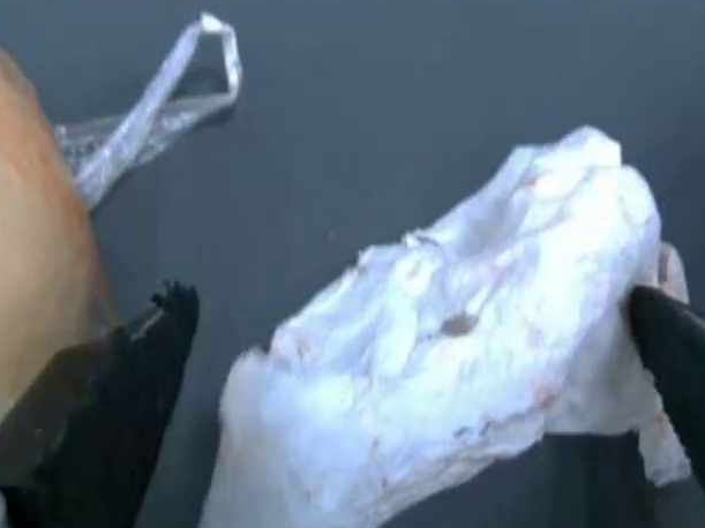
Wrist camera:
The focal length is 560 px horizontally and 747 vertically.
Point 252,24 has a depth from the camera of 17.0 centimetres.
The distance from the camera to point 88,112 comes out to 15.1 centimetres.
A string stretched from point 577,72 to point 142,173 would measure 12.3 centimetres.
The estimated depth of point 577,72 from the camera is 16.5 centimetres.
Point 672,92 lies at roughly 16.2 centimetres from the camera.
Seen from the camera, point 322,133 lies at a depth of 15.0 centimetres.
